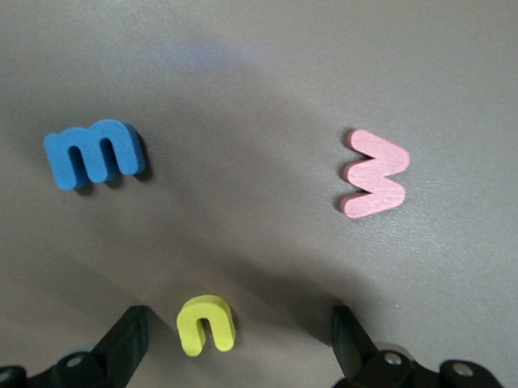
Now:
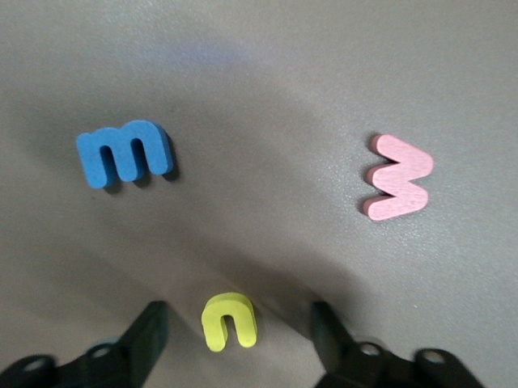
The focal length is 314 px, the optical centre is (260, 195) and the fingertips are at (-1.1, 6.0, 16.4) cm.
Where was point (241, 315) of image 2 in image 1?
[217, 318]
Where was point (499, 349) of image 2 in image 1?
[484, 348]
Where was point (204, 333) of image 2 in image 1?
[180, 337]
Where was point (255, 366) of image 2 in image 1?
[240, 370]
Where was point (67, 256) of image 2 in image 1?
[39, 260]
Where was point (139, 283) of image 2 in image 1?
[118, 287]
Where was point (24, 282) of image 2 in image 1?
out of view
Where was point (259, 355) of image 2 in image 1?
[242, 358]
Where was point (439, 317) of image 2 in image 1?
[422, 316]
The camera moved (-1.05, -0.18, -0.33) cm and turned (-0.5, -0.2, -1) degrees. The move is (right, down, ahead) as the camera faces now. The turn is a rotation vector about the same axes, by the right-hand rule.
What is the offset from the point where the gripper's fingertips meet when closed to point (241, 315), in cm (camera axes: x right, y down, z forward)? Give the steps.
In image 1: (217, 318)
Lens distortion: small
Without the rotation = (217, 318) rotated by (0.5, 0.2, 1) degrees = (216, 314)
Parallax in x = 216 - 241 = -25 px
Pixels from centre = 216 - 260 = -44 px
Depth = (focal length * move right - pixels from centre * move ahead) / parallax = (314 * (-1.05) - (-44) * (-0.33)) / (-25) = (-329.7 - 14.52) / (-25) = -344.22 / (-25) = 13.8 cm
Right of the camera = (x - centre x) * depth / focal length = (241 - 260) * 13.8 / 314 = -0.8 cm
Down from the camera = (y - centre y) * depth / focal length = (315 - 195) * 13.8 / 314 = 5.3 cm
From the fingertips = (right, down, depth) - fingertips = (-0.8, 5.3, 13.8) - (-1.1, 6.0, 16.4) = (0.3, -0.7, -2.6) cm
Is that point where the fingertips would close? yes
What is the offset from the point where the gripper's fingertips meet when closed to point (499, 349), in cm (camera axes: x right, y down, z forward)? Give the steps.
In image 1: (484, 348)
Lens distortion: small
Without the rotation = (484, 348) rotated by (0.5, 0.2, 1) degrees = (482, 349)
Parallax in x = 482 - 499 = -17 px
Pixels from centre = 482 - 260 = 222 px
Depth = (focal length * move right - pixels from centre * move ahead) / parallax = (314 * (-1.05) - 222 * (-0.33)) / (-17) = (-329.7 - (-73.26)) / (-17) = -256.44 / (-17) = 15.1 cm
Right of the camera = (x - centre x) * depth / focal length = (499 - 260) * 15.1 / 314 = 11.5 cm
Down from the camera = (y - centre y) * depth / focal length = (349 - 195) * 15.1 / 314 = 7.4 cm
From the fingertips = (right, down, depth) - fingertips = (11.5, 7.4, 15.1) - (-1.1, 6.0, 16.4) = (12.6, 1.4, -1.3) cm
Is that point where the fingertips would close? no
